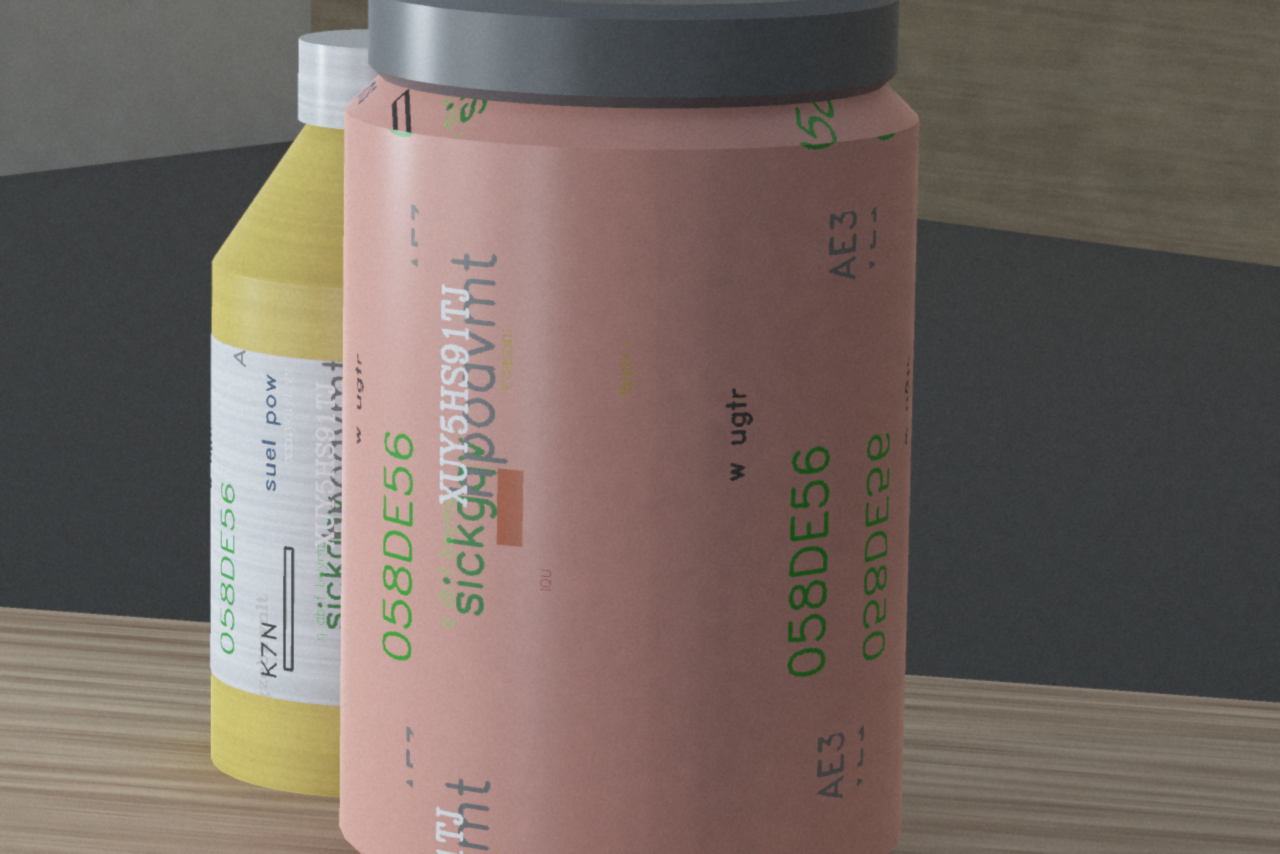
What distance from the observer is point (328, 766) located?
875mm

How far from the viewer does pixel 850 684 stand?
80.5cm

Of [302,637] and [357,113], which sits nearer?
[357,113]

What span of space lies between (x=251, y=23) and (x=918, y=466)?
1.533 meters

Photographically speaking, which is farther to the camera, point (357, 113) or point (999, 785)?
point (999, 785)

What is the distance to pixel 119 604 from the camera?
2866mm

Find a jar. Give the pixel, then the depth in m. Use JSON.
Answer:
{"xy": [626, 428], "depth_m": 0.782}

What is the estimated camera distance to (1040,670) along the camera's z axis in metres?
2.748

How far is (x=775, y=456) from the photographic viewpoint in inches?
31.06

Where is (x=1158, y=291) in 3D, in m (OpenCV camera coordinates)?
(0.376, -0.098, 3.984)

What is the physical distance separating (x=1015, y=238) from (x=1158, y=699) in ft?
10.813

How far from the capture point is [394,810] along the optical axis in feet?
2.653

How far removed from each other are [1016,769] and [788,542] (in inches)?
4.84

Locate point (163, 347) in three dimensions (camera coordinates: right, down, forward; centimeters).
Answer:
(-31.9, -5.3, 366.9)

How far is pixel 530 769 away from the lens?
0.793 metres

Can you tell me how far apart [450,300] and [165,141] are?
386.8 centimetres

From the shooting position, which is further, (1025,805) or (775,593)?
(1025,805)

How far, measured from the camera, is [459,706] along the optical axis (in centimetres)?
79.7
